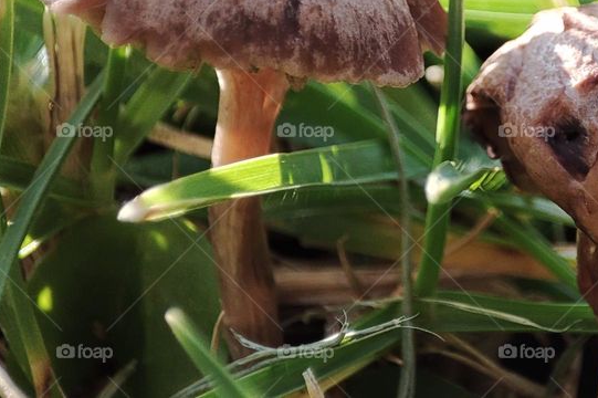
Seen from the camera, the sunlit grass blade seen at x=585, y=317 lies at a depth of 13 cm.
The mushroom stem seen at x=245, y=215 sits 13 cm from the camera.
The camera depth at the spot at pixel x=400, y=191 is 13 cm.
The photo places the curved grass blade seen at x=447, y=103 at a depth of 12 cm.
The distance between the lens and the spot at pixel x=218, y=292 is 13 cm.
